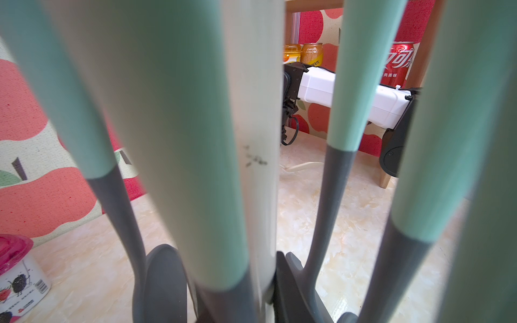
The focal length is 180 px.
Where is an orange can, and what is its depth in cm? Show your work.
Location: (313, 49)
Endpoints: (301, 53), (323, 54)
Size in pixels = sqrt((323 - 301)**2 + (54 - 53)**2) = 22 px
Actual size ~ 6.0 cm
Depth = focal length * actual size / size in pixels = 180 * 6.0 / 22 = 49.1 cm
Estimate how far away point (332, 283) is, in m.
0.309
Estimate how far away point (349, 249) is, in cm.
35.8
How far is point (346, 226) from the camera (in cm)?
40.2
